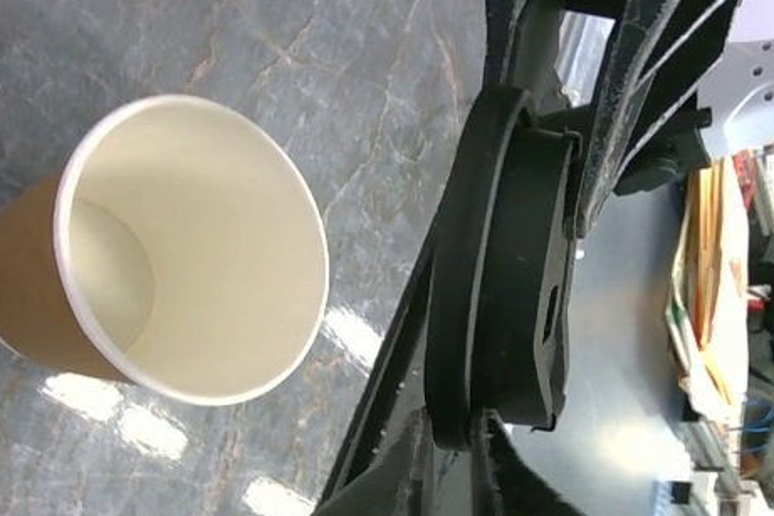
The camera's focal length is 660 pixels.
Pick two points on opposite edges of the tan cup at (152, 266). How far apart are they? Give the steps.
Actual size ≈ 8.2 cm
Opposite edges: (123, 380), (195, 98)
Size in the image = √((195 - 123)² + (380 - 98)²) = 291 px
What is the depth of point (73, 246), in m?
0.242
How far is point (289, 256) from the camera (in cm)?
22.7
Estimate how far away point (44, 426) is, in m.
0.233
